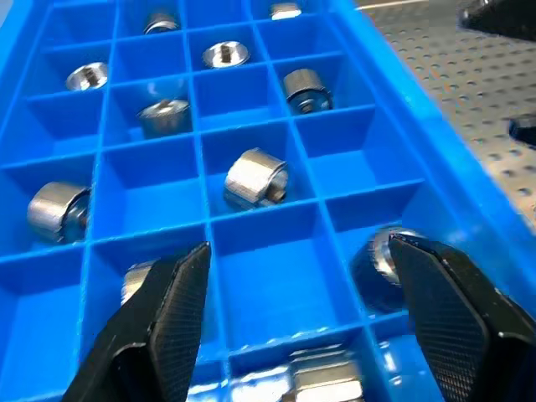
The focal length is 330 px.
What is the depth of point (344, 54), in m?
0.21
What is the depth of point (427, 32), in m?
0.34
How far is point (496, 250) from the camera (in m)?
0.11
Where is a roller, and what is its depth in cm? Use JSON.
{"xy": [255, 177], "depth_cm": 16.9}
